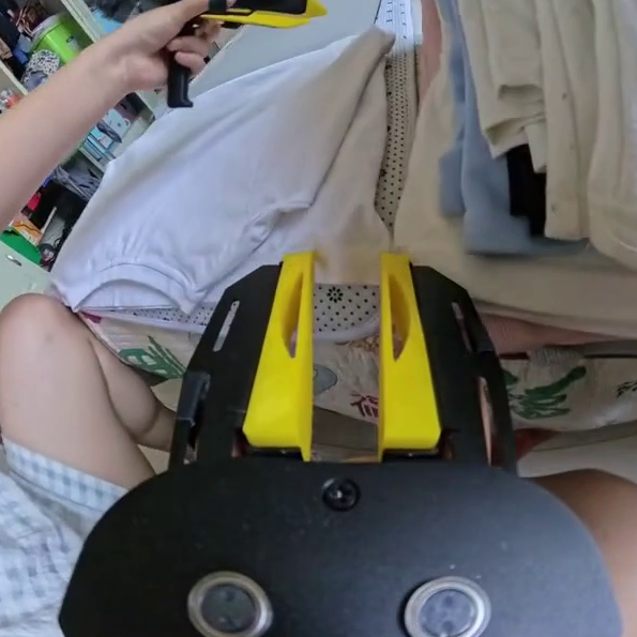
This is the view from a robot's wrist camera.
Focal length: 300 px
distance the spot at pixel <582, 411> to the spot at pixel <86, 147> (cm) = 379.9
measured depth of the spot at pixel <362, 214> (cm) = 30.9
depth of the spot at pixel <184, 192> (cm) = 47.8
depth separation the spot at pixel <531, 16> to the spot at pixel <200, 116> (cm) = 52.1
